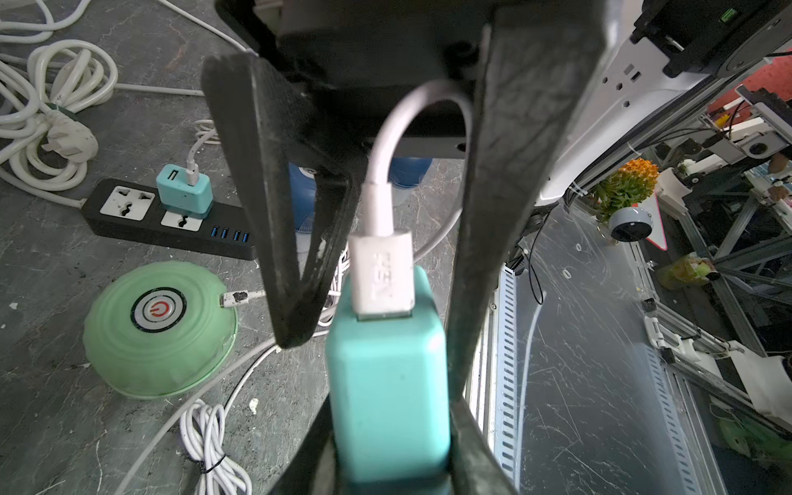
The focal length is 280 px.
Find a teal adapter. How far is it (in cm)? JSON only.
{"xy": [383, 356], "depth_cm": 6.2}
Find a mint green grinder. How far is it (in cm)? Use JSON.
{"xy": [161, 331], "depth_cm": 18.6}
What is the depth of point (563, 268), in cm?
60.7
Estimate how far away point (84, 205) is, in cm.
26.8
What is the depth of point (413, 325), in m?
0.066
